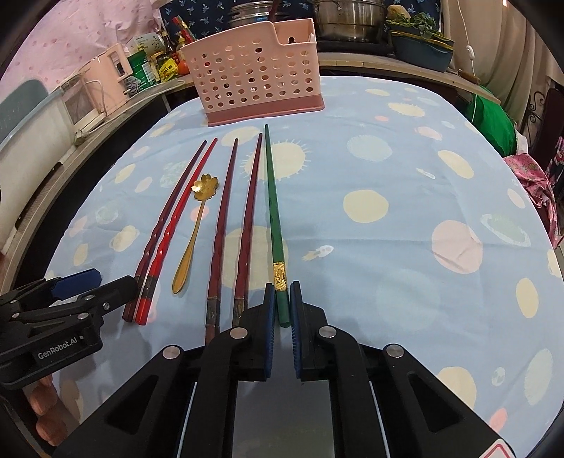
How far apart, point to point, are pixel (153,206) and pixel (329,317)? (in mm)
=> About 202mm, straight-line.
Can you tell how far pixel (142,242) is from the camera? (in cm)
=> Estimated at 17.5cm.
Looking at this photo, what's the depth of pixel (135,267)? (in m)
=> I'd estimate 0.159m.
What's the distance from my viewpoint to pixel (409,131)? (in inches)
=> Somewhere near 8.3in.
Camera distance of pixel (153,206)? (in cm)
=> I'd say 20.3cm.
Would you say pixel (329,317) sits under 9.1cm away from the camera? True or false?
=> false
